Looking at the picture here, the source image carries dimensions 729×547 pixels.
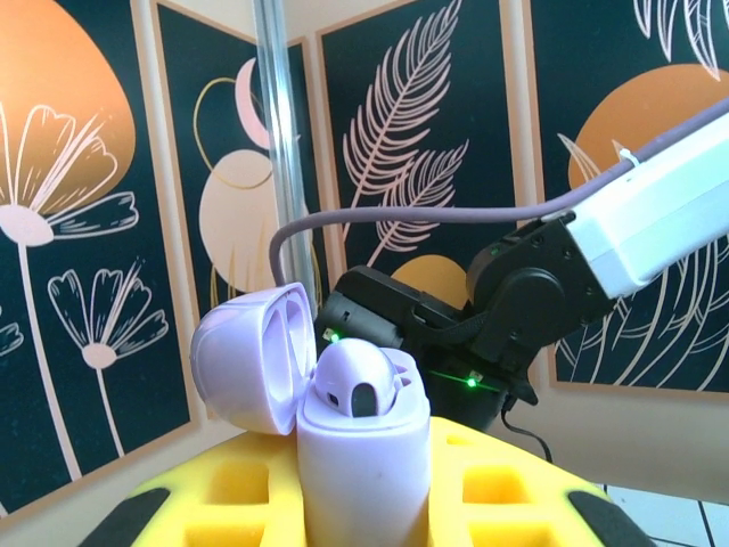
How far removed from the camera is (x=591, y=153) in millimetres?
616

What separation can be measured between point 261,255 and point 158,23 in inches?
15.17

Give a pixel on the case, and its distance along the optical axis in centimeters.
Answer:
(365, 456), 6.0 centimeters

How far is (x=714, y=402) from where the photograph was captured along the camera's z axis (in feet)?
1.916

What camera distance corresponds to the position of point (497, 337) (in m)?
0.233

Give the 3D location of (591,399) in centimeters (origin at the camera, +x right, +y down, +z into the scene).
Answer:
(33.7, 18.1, 65.8)

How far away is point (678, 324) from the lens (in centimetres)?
59.3

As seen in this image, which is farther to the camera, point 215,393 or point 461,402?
point 461,402

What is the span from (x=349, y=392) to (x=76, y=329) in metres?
0.577

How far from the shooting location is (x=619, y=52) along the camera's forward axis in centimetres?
58.4

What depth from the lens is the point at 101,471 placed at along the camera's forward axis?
0.546 metres

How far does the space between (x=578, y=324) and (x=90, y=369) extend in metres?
0.545

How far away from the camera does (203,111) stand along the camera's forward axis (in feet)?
2.329

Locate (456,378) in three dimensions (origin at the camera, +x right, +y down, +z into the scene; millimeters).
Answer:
(54, 59, 257)

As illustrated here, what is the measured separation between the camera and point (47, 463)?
0.496 metres

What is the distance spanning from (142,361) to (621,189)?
0.586 metres

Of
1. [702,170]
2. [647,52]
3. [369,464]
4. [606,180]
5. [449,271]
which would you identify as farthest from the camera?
[449,271]

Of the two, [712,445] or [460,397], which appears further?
[712,445]
